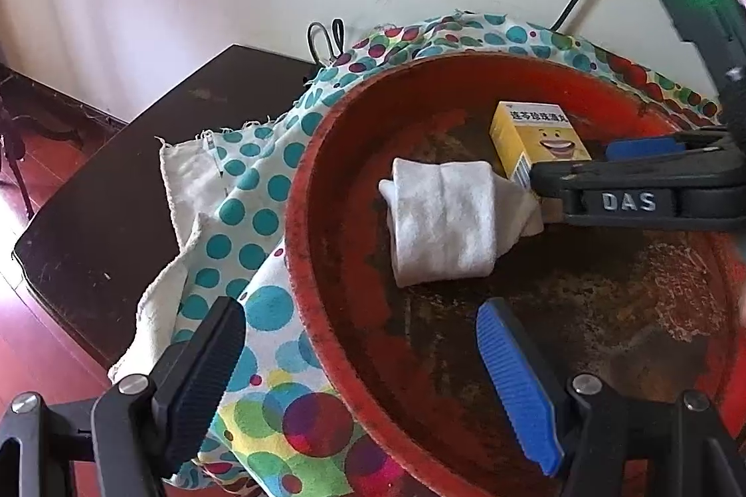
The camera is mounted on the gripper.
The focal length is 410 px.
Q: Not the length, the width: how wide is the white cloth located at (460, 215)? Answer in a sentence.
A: Measured across, the white cloth located at (460, 215) comes to 5.5 cm.
